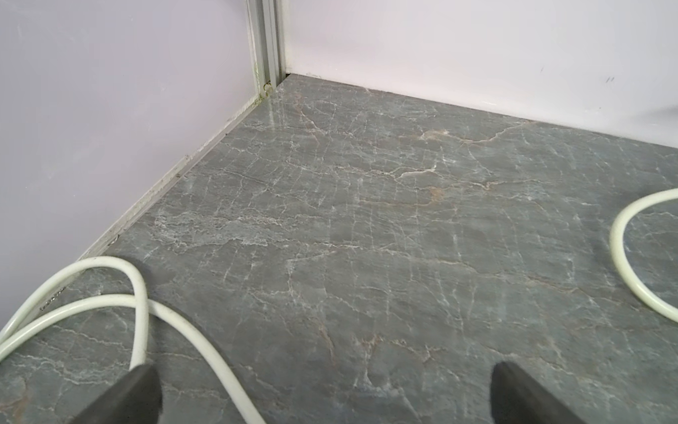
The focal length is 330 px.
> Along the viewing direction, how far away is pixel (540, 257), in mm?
258 mm
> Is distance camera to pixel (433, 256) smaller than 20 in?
Yes
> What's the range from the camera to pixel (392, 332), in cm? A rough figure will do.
22 cm
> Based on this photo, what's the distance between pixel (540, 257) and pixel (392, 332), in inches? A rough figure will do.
5 in
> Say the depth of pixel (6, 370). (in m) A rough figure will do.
0.19 m
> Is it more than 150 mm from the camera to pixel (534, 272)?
Yes
